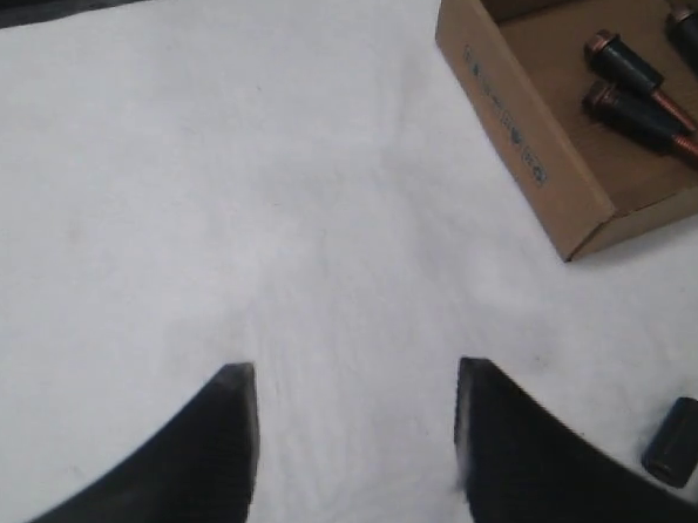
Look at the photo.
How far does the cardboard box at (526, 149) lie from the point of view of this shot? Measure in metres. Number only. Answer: 0.279
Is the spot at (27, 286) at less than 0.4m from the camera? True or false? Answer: true
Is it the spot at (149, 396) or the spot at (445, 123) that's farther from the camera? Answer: spot at (445, 123)
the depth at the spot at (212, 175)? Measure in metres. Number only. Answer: 0.307
